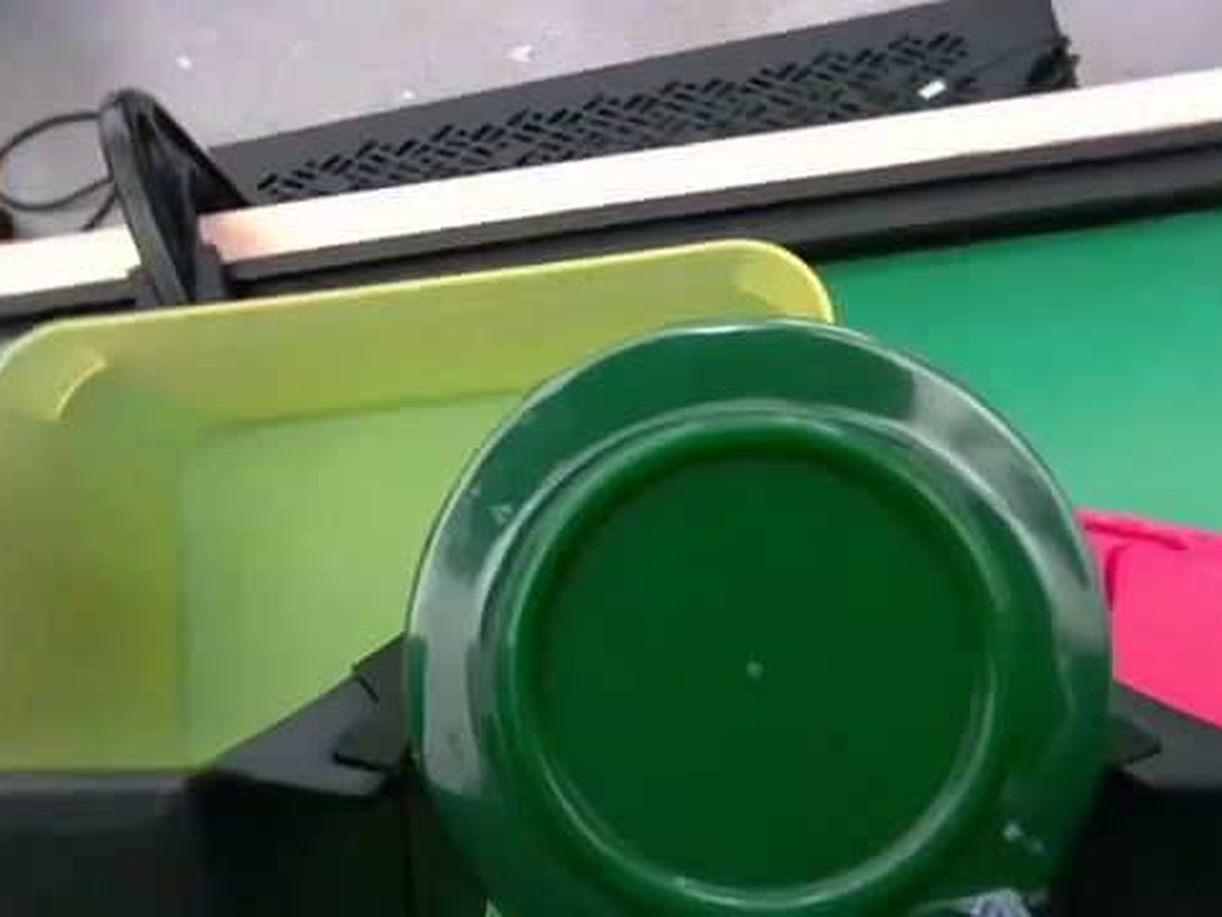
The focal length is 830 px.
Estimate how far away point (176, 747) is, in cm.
21.8
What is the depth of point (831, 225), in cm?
23.4
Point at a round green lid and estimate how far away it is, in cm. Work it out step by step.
Position in the image: (759, 645)
Edge pixels: (413, 618), (1103, 618)
Size in pixels = 1103 - 413 = 690 px
Actual size: about 5.0 cm
Depth = focal length * actual size / size in pixels = 830 * 5.0 / 690 = 6.0 cm
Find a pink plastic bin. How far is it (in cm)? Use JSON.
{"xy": [1210, 594], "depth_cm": 14.7}
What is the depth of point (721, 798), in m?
0.05
